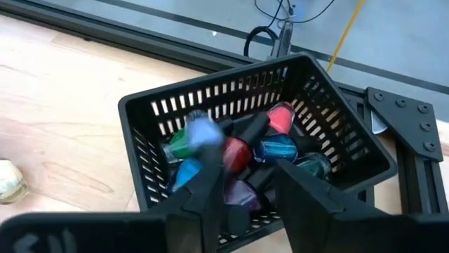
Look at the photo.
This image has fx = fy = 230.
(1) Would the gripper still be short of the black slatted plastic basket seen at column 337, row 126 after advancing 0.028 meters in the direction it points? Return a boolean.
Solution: True
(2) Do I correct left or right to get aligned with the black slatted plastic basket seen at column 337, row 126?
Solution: Right
